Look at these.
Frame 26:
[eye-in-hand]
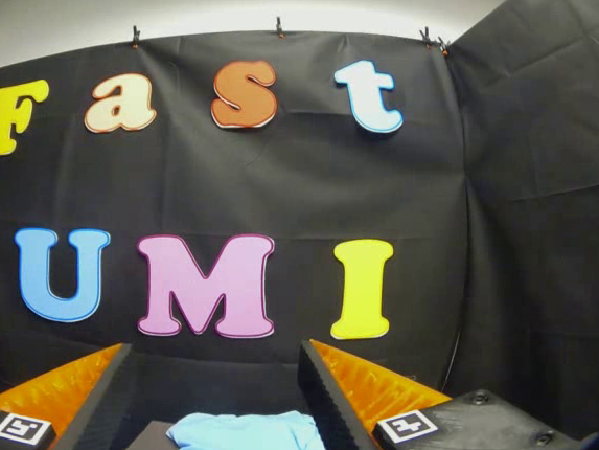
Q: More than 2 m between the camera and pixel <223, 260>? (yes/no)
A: No
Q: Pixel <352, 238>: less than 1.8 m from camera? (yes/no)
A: Yes
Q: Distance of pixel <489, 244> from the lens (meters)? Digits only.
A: 0.804
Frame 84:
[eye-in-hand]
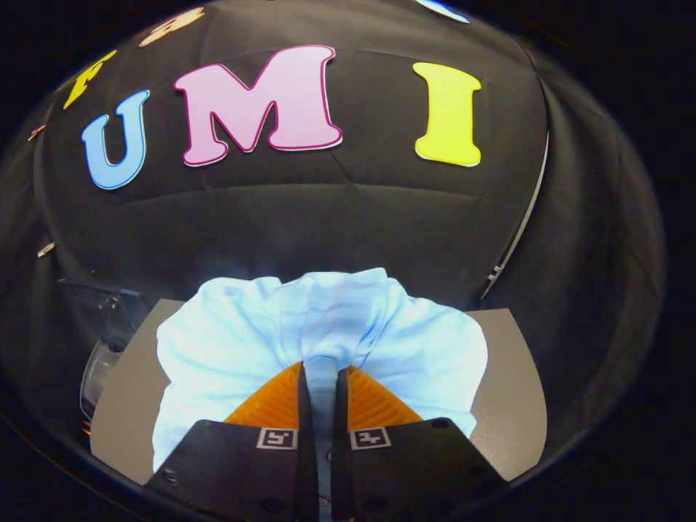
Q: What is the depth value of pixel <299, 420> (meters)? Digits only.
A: 0.073
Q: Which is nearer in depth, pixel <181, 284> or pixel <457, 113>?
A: pixel <457, 113>
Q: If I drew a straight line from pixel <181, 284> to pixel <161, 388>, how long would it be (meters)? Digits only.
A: 0.561
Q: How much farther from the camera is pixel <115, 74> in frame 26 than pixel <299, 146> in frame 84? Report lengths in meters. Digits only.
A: 0.521
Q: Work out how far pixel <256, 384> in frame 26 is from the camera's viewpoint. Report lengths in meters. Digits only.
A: 0.749
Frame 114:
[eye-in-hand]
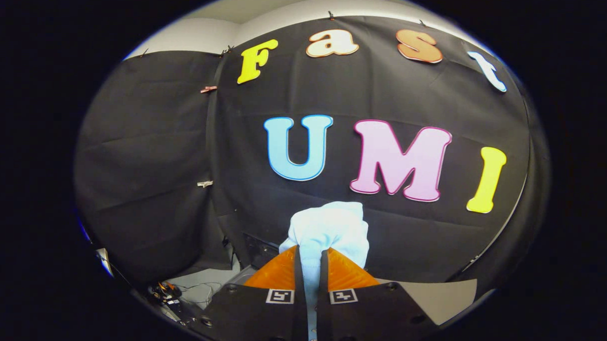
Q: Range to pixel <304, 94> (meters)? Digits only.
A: 0.624
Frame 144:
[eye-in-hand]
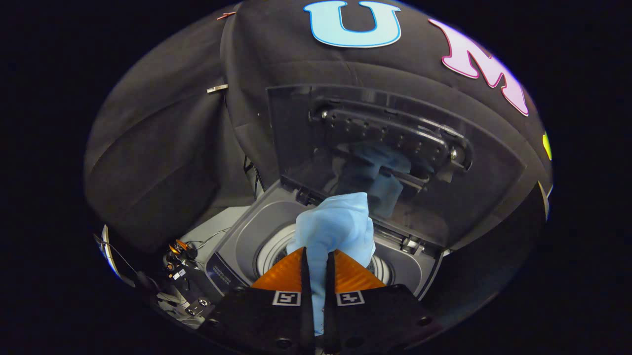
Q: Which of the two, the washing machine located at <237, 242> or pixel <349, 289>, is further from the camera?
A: washing machine located at <237, 242>
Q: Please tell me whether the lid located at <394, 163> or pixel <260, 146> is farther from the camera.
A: pixel <260, 146>
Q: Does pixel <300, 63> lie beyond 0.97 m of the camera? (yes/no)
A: No
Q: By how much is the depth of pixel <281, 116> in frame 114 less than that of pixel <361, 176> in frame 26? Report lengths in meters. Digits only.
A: 0.197
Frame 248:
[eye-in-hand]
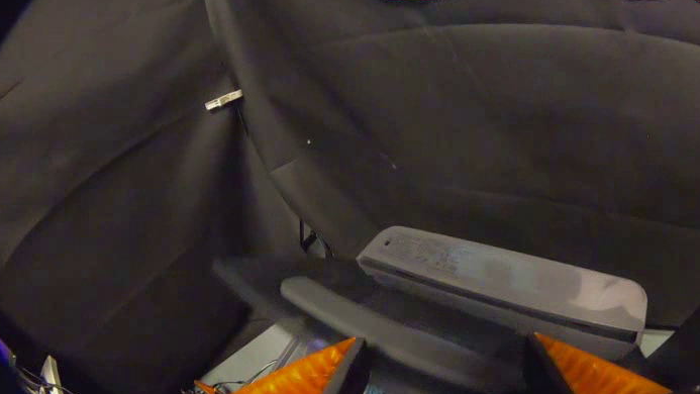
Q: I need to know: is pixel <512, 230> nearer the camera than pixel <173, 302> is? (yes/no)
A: Yes
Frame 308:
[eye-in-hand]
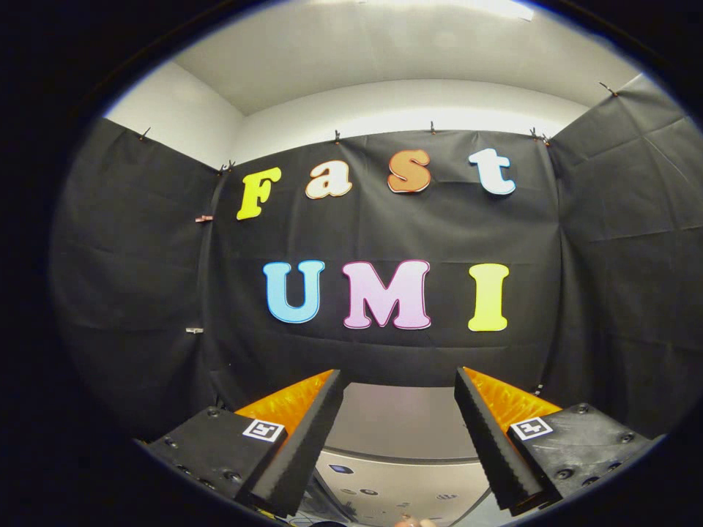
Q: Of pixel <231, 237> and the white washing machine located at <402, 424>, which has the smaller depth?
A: white washing machine located at <402, 424>
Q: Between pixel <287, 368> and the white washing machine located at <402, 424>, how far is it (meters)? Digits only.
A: 0.752
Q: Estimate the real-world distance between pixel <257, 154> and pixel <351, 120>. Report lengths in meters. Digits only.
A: 0.725
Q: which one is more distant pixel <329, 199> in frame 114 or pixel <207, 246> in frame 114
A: pixel <207, 246> in frame 114
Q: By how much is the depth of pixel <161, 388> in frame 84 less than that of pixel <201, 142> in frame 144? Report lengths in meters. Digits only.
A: 0.551
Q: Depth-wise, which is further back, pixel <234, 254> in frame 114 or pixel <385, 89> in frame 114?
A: pixel <234, 254> in frame 114
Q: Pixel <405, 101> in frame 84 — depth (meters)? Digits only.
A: 0.335
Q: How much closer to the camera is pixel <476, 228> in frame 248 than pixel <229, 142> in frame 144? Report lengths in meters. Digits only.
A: 0.179
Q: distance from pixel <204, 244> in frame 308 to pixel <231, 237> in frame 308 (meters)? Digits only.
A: 0.235
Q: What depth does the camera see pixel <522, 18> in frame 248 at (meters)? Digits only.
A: 0.342
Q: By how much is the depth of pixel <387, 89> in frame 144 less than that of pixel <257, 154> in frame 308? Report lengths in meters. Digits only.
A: 1.170
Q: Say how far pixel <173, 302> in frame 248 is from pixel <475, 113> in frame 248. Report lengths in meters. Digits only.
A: 1.117
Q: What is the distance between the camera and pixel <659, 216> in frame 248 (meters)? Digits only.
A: 0.335
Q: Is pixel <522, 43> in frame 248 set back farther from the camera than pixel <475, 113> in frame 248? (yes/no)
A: No
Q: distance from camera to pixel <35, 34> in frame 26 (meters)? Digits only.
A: 1.056
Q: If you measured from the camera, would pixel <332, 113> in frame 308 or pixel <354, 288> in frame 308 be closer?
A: pixel <354, 288> in frame 308
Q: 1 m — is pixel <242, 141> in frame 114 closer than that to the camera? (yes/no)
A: Yes
